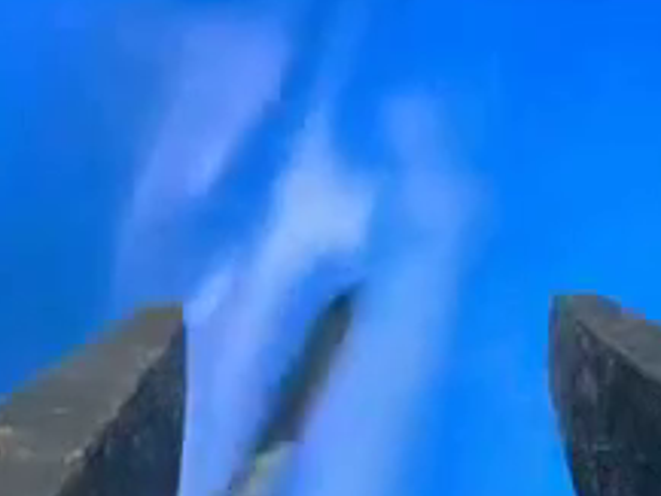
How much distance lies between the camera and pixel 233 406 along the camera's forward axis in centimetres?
21.8

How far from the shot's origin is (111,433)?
74 millimetres

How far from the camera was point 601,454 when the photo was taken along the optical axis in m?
0.093

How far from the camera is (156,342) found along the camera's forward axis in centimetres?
9.0

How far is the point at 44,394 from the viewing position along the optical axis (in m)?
0.078
